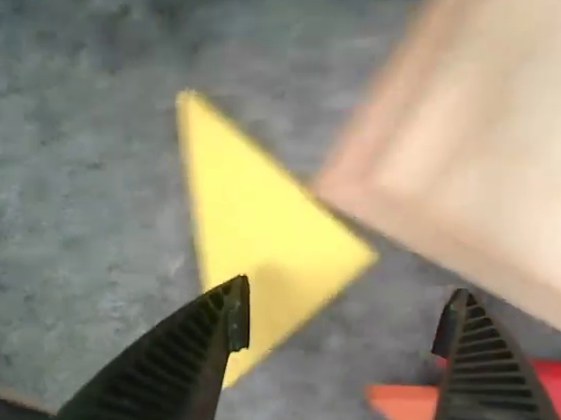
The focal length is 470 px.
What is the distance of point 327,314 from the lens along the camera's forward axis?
0.527 feet

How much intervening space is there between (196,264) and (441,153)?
82 millimetres

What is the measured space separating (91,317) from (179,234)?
0.04 meters

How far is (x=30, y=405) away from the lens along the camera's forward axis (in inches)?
6.41

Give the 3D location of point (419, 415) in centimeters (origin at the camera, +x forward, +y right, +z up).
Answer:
(15.9, 4.6, -6.9)

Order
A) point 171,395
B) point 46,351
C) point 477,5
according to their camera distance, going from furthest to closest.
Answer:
point 46,351, point 477,5, point 171,395

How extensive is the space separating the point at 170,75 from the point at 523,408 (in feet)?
0.36

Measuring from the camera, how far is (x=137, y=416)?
8.1cm

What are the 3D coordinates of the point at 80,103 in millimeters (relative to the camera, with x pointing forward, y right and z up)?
(127, -54, 29)

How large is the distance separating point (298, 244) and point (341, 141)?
34 millimetres

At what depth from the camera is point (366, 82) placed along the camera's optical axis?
0.13 meters

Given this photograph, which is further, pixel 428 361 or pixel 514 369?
pixel 428 361

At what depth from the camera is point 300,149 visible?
138 mm

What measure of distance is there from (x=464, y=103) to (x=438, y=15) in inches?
1.00

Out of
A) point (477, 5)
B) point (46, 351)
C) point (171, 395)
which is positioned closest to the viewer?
point (171, 395)

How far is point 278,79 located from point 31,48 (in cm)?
6.5

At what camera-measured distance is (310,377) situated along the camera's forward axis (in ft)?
0.56

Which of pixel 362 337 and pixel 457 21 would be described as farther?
pixel 362 337

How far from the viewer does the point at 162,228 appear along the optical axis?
14.3 centimetres

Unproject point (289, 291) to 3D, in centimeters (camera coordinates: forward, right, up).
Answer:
(15.1, 0.3, -2.6)

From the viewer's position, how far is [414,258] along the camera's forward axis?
0.16 metres

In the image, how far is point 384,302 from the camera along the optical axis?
16.1cm
